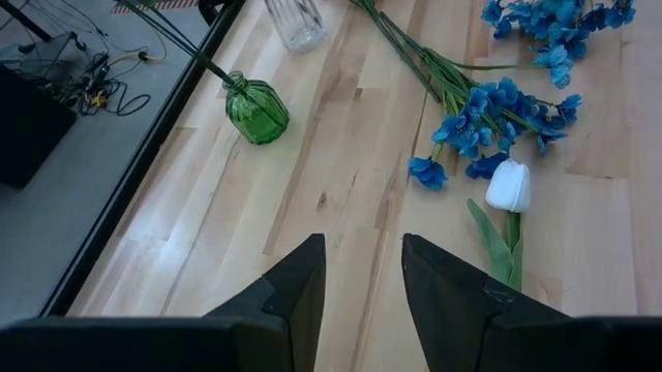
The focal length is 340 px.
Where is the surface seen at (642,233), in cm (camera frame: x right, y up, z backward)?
(23.0, -3.3, -24.7)

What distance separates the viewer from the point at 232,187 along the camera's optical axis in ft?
1.317

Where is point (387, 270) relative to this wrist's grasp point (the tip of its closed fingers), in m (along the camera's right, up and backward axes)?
(0.037, -0.053, -0.187)

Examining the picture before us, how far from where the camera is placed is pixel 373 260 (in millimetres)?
304

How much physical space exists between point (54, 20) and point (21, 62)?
0.527 m

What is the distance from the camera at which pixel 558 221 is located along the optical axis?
0.270 metres

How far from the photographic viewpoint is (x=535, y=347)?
46 millimetres

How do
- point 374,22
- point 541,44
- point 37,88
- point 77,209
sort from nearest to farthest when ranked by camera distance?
point 541,44, point 374,22, point 77,209, point 37,88

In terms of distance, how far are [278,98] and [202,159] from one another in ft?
0.433

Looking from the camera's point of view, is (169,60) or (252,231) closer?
(252,231)

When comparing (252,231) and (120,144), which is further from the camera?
(120,144)

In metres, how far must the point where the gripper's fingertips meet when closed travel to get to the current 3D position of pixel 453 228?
0.208

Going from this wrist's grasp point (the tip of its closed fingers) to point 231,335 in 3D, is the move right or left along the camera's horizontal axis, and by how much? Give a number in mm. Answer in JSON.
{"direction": "left", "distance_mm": 21}

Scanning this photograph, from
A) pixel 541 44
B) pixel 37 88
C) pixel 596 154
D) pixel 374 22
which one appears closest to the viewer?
pixel 596 154

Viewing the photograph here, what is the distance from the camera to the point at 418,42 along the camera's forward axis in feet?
1.362

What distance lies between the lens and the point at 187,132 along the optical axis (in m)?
0.478

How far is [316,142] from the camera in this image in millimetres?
392

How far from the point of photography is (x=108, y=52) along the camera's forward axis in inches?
102.96

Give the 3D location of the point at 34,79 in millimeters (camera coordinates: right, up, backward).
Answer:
(-2295, 844, -2543)

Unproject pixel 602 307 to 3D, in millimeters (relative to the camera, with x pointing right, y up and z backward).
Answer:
(190, -84, -234)

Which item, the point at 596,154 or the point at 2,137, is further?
the point at 2,137

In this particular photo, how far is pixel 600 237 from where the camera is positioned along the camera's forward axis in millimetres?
255

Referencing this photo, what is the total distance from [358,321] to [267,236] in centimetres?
13.1

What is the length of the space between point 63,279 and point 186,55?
218.5cm

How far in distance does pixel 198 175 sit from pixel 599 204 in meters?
0.422

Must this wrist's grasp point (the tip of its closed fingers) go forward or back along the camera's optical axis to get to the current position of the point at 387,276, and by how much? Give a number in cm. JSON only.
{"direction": "forward", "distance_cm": 18.4}

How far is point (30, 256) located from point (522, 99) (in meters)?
2.375
